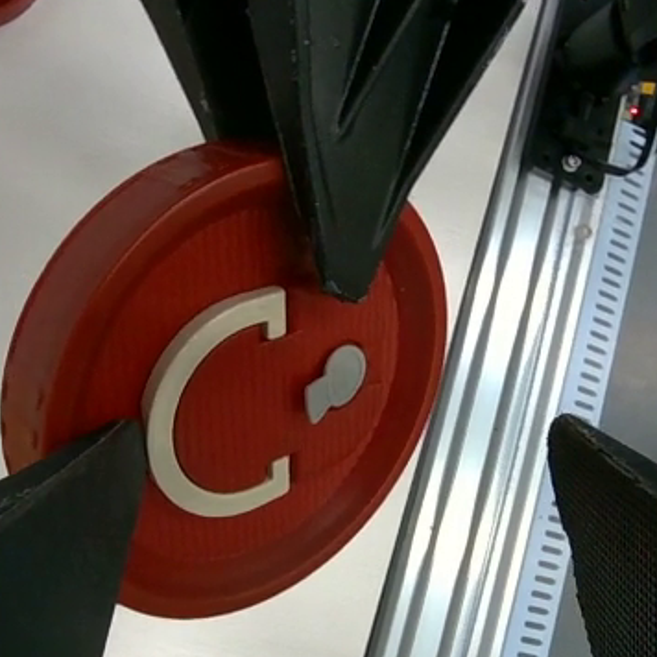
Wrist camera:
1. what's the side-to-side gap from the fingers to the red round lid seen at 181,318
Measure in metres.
left 0.032 m
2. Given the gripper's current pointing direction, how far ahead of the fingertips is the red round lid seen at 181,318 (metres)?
about 0.017 m
